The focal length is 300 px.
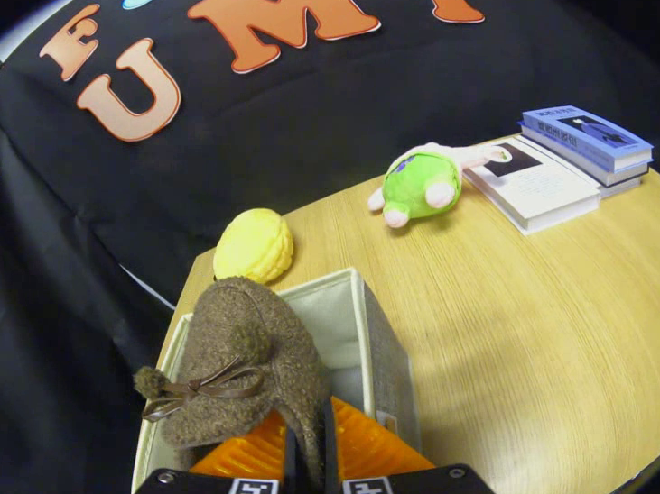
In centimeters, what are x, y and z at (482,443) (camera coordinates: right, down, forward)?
(14.8, 20.1, 18.8)

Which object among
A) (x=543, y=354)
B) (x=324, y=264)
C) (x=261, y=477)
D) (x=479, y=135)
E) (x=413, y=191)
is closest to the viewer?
(x=261, y=477)

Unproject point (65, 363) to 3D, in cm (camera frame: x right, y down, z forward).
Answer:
(-70.6, 33.1, 48.6)

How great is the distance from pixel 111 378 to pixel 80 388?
0.403 feet

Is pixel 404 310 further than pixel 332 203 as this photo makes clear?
No

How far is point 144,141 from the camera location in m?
0.622

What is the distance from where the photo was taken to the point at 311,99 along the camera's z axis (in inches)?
23.52

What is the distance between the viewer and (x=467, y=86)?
0.557m

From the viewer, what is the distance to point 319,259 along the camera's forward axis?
519 mm

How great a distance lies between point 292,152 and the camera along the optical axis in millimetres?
684

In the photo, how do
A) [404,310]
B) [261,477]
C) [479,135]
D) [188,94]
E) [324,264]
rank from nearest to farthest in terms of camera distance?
1. [261,477]
2. [404,310]
3. [324,264]
4. [188,94]
5. [479,135]

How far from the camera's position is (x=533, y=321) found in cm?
26.3

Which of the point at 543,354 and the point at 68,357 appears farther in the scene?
the point at 68,357

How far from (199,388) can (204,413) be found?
0.014 meters

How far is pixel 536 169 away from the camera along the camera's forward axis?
402mm

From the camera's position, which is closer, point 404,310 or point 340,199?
point 404,310

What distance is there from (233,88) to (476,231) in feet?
1.987

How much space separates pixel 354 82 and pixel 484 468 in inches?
30.41

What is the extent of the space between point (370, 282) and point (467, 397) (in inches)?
9.11

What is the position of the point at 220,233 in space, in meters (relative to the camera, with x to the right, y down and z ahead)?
(-0.321, -0.053, 0.833)

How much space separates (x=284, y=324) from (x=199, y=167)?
2.257 feet

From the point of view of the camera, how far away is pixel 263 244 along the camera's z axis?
480 mm

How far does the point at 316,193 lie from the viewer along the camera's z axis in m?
0.759
